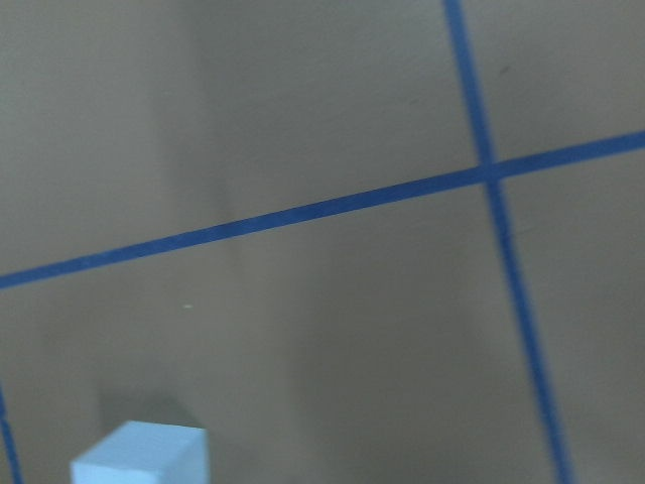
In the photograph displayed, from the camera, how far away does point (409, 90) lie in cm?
28.7

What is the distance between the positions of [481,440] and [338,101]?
0.757 feet

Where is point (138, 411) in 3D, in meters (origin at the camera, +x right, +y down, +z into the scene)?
(-0.133, 0.125, 0.341)

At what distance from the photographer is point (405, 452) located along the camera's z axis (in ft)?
0.99

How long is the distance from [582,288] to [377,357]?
12.9 centimetres

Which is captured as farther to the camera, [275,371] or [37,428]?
[37,428]

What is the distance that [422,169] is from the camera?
0.29m

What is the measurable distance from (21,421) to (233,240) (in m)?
0.23

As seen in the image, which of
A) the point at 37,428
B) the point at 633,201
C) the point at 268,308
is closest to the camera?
the point at 633,201

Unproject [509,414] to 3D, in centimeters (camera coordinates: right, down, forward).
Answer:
(11.5, 10.6, 28.6)

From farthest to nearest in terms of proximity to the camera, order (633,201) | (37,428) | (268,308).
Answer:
(37,428), (268,308), (633,201)

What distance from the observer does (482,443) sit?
11.42 inches

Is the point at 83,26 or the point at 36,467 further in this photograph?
the point at 36,467

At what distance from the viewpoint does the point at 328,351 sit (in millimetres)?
308

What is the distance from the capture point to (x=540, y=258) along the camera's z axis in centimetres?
27.6

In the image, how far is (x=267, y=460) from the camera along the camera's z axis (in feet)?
1.05

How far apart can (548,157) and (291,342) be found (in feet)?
0.64

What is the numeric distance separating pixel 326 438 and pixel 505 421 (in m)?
0.12

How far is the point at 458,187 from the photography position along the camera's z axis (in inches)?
11.20

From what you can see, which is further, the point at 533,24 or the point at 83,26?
the point at 83,26

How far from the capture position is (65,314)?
1.148ft

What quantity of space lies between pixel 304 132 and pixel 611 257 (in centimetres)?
19.8

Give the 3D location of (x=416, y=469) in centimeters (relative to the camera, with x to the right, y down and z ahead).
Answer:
(6.1, 14.7, 30.0)
